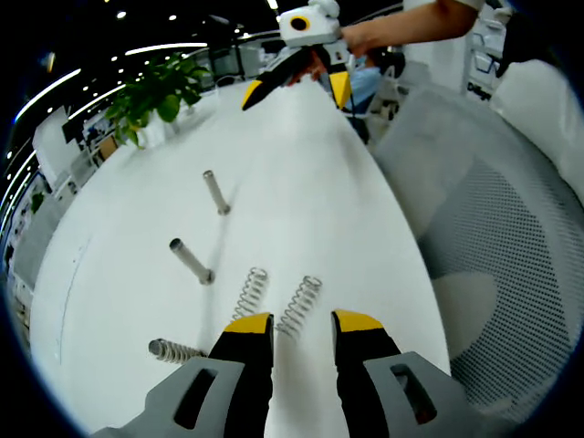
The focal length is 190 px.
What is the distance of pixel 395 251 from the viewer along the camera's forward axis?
17.0cm

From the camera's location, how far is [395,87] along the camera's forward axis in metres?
1.46

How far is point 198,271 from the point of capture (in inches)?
5.86

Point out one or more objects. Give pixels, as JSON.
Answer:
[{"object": "mesh chair", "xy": [511, 275]}]

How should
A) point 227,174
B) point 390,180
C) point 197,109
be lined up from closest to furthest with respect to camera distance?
point 390,180 < point 227,174 < point 197,109

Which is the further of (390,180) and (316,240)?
(390,180)

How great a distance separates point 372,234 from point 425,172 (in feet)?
0.38

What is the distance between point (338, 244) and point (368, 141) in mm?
1094

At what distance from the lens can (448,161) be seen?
17.2cm

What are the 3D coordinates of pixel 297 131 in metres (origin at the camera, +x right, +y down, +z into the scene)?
(-0.003, -0.187, 0.367)

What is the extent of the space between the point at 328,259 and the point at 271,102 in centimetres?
62.0

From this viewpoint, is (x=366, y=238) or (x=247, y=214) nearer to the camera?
(x=366, y=238)

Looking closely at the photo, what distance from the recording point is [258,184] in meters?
0.26

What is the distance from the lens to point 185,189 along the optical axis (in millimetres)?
270

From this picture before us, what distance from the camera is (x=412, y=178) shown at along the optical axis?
22.1 cm

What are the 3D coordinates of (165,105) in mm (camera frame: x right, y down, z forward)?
(-388, -340, 383)

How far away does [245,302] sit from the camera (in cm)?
15.1

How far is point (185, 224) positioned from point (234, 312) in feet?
0.45
